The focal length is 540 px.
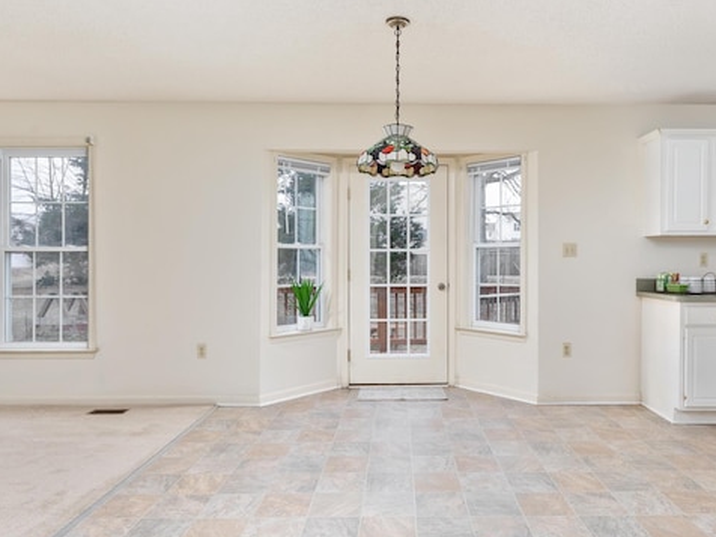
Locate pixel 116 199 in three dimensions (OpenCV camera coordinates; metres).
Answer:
(-1.87, -0.54, 4.44)

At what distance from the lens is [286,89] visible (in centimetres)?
403

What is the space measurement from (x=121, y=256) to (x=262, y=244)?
1097 mm

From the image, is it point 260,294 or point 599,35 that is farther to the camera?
point 260,294

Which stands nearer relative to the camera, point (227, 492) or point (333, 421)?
point (227, 492)

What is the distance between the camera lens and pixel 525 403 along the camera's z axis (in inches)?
166

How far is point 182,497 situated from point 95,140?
2.98 metres

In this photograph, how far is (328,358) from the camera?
4.78 meters

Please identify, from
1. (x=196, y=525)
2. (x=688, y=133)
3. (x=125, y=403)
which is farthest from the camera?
(x=125, y=403)

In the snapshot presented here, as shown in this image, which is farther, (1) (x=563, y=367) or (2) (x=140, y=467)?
(1) (x=563, y=367)

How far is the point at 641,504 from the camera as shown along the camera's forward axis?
242 centimetres

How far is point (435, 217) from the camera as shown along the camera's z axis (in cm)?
475

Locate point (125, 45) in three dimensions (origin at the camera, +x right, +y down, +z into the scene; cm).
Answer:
(-135, -131, 332)

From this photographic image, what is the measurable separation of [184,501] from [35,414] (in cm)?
222

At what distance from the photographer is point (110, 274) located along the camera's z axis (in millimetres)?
4453

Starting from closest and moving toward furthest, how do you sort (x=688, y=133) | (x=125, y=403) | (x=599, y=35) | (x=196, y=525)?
(x=196, y=525) < (x=599, y=35) < (x=688, y=133) < (x=125, y=403)

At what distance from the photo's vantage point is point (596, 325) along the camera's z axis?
421 cm

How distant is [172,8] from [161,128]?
174cm

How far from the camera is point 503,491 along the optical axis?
8.61 feet

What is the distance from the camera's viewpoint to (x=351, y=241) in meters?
4.80

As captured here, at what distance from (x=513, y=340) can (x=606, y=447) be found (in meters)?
1.32

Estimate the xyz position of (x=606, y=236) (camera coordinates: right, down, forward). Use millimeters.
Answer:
(1992, -253, 4191)

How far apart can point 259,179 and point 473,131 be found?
5.73ft
